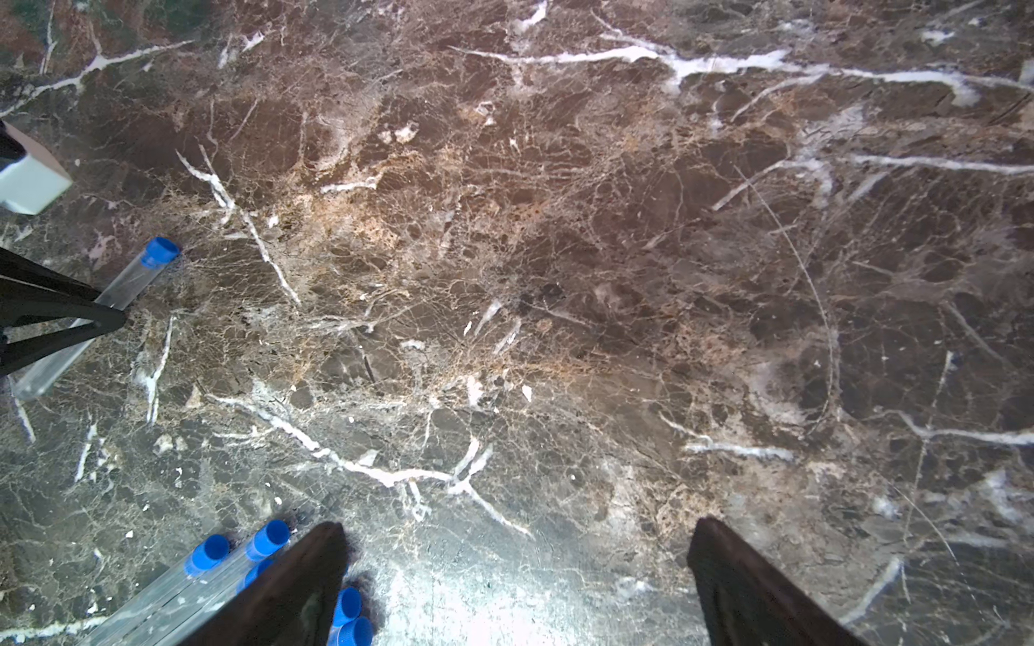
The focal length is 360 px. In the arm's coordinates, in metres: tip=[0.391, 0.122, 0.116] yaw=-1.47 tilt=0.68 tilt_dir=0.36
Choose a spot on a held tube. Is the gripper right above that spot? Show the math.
Held tube: at (121, 286)
Spot straight below the gripper: (553, 472)
Gap right in the image ≈ -0.304 m
Gap up in the image ≈ 0.108 m
Image right, in the arm's axes = (cos(yaw), sin(yaw)) = (cos(-1.47), sin(-1.47)) = (0.101, -0.995)
Image up, in the arm's axes = (-sin(yaw), cos(yaw)) = (0.995, 0.101)
Move = gap right × image right + gap up × image up = -0.304 × (0.101, -0.995) + 0.108 × (0.995, 0.101) = (0.077, 0.313) m
Goal = tip + move = (0.391, 0.122) + (0.077, 0.313) = (0.468, 0.435) m
Length of the move = √(0.077² + 0.313²) = 0.322 m
Lined up (within 0.02 m)? 0.322 ≥ 0.02, so no
